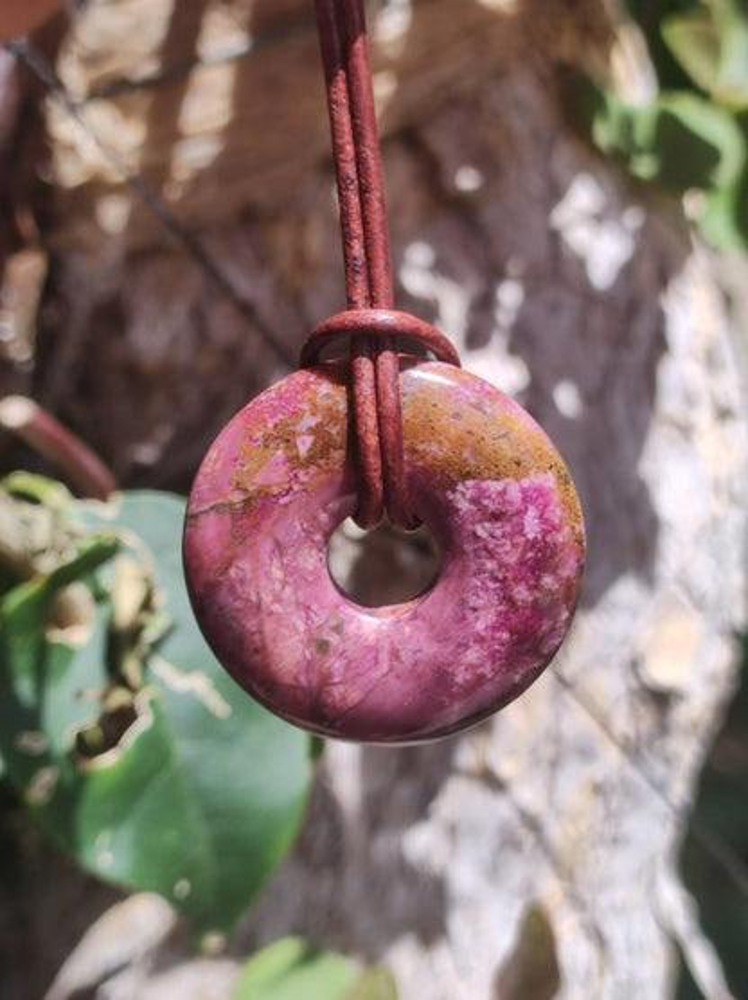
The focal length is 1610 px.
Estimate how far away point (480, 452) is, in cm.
16.0
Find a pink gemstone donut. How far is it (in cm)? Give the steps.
Pixel: (396, 642)
Edge pixels: (184, 556), (583, 560)
Apparent size = √((583 - 184)² + (560 - 556)²) = 399 px
Real size ≈ 4.0 cm
Distance from the camera = focal length · real size / apparent size = 1610 · 4.0 / 399 = 16.1 cm
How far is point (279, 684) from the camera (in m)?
0.16
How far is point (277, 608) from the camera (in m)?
0.16
